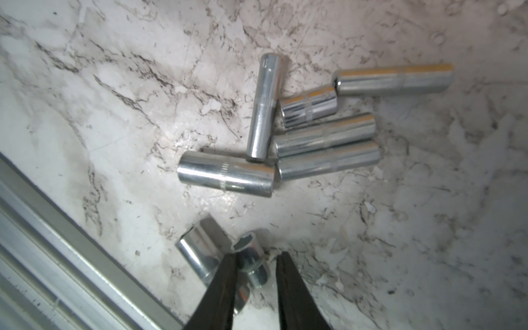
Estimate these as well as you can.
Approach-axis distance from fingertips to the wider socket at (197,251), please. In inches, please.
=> About 0.3in, forward only.
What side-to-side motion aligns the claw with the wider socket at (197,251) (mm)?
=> Should be 34mm left.
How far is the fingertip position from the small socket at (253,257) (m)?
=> I'd put it at 0.005m.
